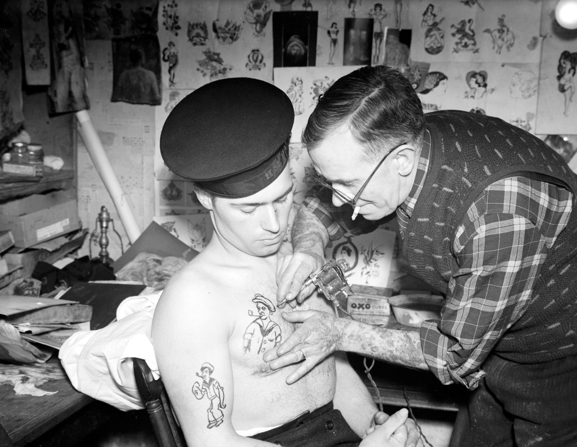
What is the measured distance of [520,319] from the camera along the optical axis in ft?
4.66

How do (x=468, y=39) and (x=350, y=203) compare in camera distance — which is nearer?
(x=350, y=203)

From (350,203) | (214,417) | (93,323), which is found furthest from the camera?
(93,323)

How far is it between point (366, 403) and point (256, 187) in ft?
2.73

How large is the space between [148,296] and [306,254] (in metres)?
0.54

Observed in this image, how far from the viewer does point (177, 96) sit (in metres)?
2.38

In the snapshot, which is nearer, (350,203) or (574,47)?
(350,203)

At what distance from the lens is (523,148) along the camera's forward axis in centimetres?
127

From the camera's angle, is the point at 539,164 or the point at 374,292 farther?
the point at 374,292

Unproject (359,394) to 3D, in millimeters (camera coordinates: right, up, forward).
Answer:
(240, -578, 1559)

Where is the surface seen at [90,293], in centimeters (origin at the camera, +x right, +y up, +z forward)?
(-85, -30, 199)

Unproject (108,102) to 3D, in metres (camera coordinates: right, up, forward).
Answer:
(-0.96, 0.65, 2.46)

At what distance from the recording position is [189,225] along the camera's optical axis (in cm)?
251

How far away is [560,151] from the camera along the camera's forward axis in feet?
7.06

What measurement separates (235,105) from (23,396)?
1071 millimetres

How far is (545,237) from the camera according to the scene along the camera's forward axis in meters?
1.24

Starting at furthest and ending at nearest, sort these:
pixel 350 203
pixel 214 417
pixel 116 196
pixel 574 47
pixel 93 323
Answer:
pixel 116 196 → pixel 574 47 → pixel 93 323 → pixel 350 203 → pixel 214 417

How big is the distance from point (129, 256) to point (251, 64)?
1192 mm

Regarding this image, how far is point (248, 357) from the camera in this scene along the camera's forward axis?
1282mm

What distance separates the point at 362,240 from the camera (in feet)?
7.89

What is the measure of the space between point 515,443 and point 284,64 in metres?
1.91

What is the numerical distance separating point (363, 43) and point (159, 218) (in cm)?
138

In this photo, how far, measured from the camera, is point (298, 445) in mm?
1309
